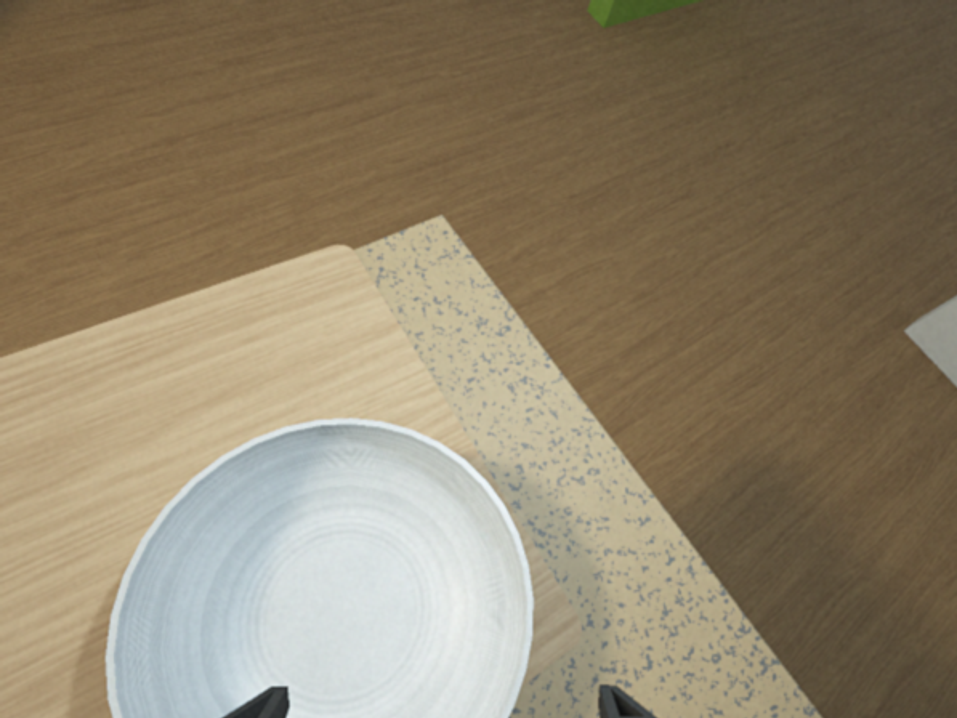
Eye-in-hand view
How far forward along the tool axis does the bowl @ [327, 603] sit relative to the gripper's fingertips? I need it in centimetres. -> 18.2 centimetres
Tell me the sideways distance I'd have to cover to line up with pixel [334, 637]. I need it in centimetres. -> 8.2 centimetres to the left
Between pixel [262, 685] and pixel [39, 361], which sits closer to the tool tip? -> Pixel [262, 685]
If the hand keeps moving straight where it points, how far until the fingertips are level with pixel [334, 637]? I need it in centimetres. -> 17.2 centimetres
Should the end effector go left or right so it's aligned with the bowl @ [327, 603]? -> Left
